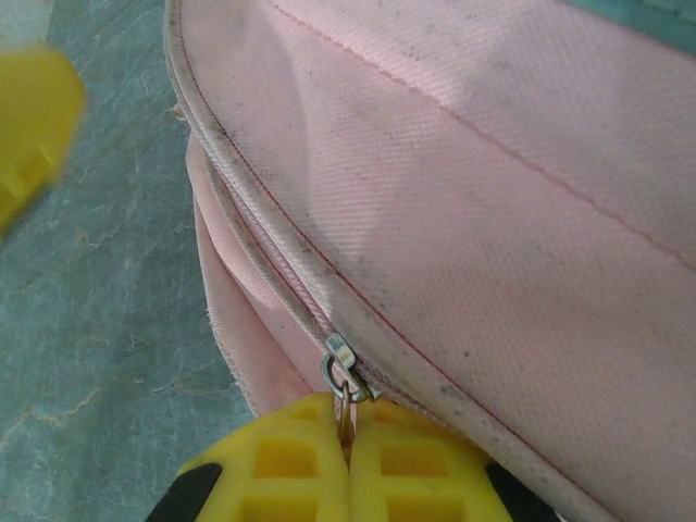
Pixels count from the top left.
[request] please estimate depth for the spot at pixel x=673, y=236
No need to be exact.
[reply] Depth: 7 cm.
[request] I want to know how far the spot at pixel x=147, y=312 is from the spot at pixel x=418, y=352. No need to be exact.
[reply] roughly 27 cm
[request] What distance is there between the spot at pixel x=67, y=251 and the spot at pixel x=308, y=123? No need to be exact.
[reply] 36 cm
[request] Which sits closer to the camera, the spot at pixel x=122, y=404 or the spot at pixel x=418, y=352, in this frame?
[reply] The closer one is the spot at pixel x=418, y=352.
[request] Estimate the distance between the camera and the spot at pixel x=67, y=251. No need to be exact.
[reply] It's 37 cm away.
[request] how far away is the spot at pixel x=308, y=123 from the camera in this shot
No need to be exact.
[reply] Estimated at 9 cm.
